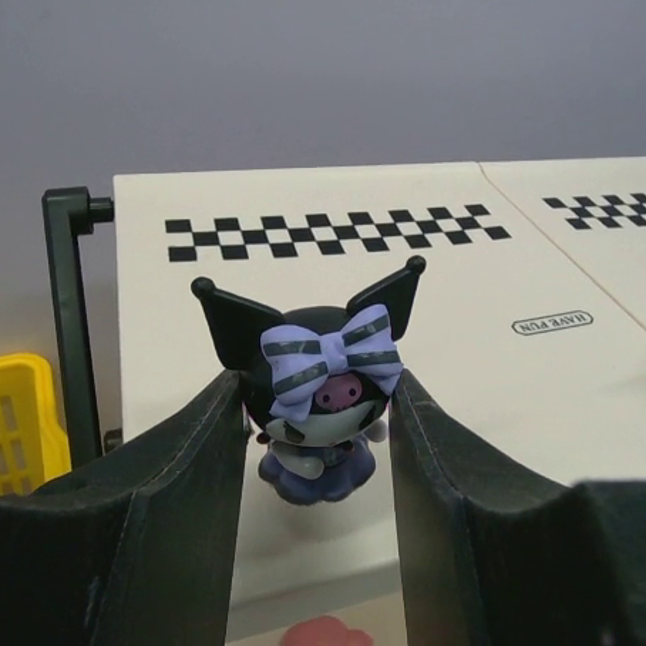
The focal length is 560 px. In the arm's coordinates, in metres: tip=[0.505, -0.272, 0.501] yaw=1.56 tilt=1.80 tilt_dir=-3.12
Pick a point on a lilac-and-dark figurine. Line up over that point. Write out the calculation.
Lilac-and-dark figurine: at (319, 369)
Going straight down, the gripper lands at: (320, 381)
Gap right in the image: about -0.002 m
Gap up in the image: about -0.019 m (as if seen from straight overhead; perspective puts the point's pixel above the landing spot)
Image right, in the arm's axes = (cos(yaw), sin(yaw)) = (cos(1.56), sin(1.56)) = (0.011, 1.000)
Image up, in the arm's axes = (-sin(yaw), cos(yaw)) = (-1.000, 0.011)
Move = gap right * image right + gap up * image up = -0.002 * (0.011, 1.000) + (-0.019) * (-1.000, 0.011) = (0.019, -0.002) m
Goal = tip + move = (0.505, -0.272) + (0.019, -0.002) = (0.524, -0.274) m
Length of the move = sqrt(0.019^2 + (-0.002)^2) = 0.019 m
Lined up before moving (within 0.02 m)? 0.019 < 0.02, so yes
